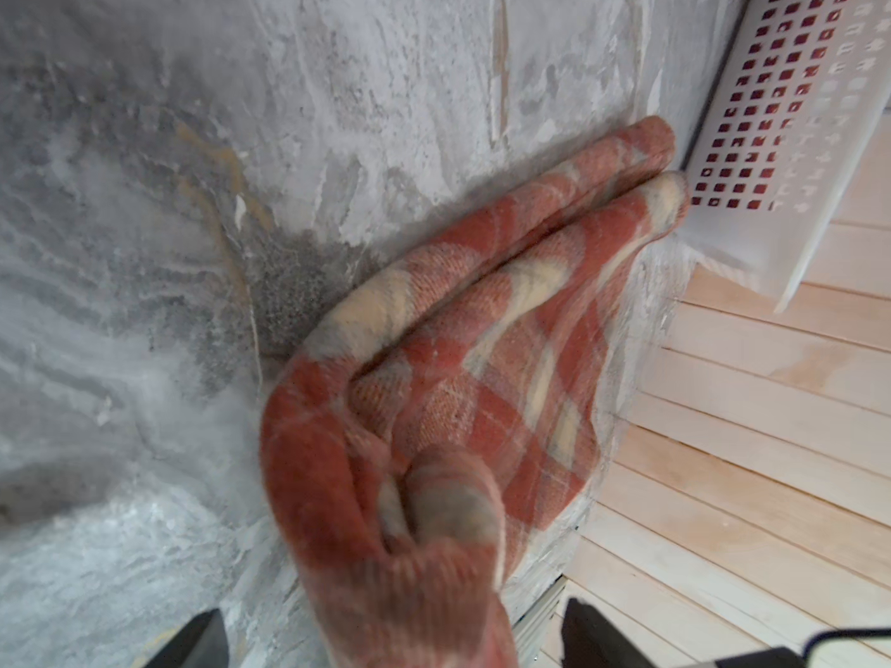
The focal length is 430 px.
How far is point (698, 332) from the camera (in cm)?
61.4
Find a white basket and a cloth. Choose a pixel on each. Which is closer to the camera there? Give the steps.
White basket: at (820, 52), depth ≈ 29.0 cm
Cloth: at (474, 379), depth ≈ 18.4 cm
Comparison: 18.4 < 29.0
Closer to the camera: cloth
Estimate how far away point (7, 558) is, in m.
0.09
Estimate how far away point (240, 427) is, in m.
0.12
